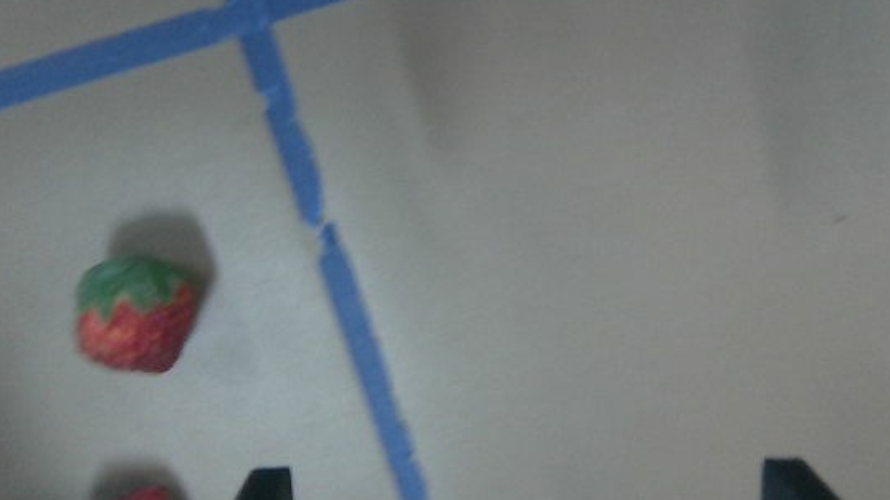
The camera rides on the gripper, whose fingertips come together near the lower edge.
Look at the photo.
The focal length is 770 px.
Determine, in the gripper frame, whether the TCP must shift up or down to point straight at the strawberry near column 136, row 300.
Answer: Up.
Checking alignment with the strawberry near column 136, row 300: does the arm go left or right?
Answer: Left.
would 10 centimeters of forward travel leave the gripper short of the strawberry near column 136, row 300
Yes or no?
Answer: No.
